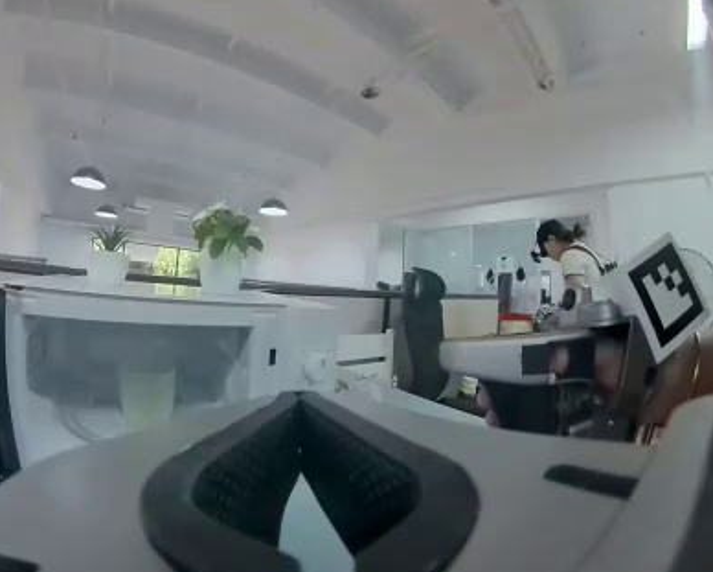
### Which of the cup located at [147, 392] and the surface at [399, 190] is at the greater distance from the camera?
surface at [399, 190]

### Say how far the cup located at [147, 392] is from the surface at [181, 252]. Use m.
6.24

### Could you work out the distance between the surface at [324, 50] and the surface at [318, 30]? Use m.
0.30

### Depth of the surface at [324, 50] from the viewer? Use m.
2.48

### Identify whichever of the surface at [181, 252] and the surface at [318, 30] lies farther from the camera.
surface at [181, 252]

